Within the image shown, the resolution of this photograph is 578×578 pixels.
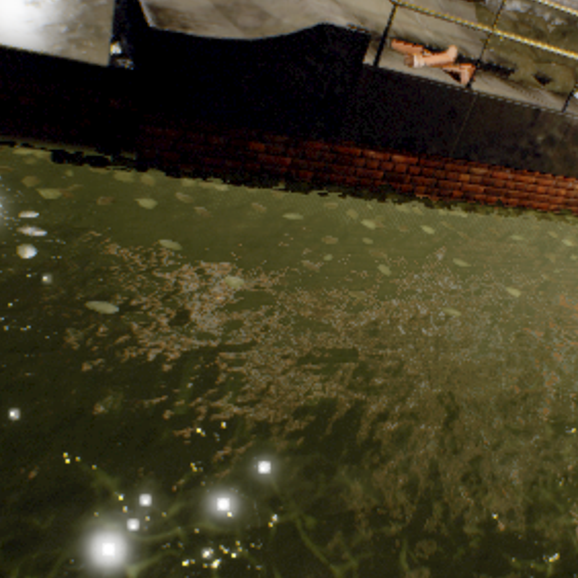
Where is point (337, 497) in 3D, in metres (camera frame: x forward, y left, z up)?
(7.87, -0.64, -2.47)

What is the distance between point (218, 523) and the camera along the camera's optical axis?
730cm

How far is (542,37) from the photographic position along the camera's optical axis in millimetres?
7615

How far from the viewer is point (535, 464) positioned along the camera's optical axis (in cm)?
904

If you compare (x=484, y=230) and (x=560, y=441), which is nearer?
(x=484, y=230)

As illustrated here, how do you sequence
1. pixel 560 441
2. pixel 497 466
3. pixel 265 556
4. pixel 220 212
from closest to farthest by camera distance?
pixel 220 212
pixel 265 556
pixel 497 466
pixel 560 441

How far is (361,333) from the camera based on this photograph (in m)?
7.67

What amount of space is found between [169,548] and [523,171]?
5.39 metres

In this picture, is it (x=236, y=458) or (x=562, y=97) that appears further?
(x=236, y=458)

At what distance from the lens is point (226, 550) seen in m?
7.21

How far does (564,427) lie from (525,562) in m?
2.41

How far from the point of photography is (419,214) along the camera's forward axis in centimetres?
629

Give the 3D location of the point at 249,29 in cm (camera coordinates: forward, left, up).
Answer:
(527, 26, 204)

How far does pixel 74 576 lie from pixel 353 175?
15.0ft

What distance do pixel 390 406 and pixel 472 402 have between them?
1328mm

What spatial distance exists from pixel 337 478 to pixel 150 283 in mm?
3379

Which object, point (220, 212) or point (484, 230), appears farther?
point (484, 230)

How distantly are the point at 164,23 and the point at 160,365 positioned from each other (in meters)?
3.46

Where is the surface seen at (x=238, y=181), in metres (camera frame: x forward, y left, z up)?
(5.84, 0.37, 0.93)

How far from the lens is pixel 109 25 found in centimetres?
556

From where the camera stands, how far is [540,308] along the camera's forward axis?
8349 millimetres

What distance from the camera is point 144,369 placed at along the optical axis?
7.10 metres

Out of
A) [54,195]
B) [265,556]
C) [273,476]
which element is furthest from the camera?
[273,476]
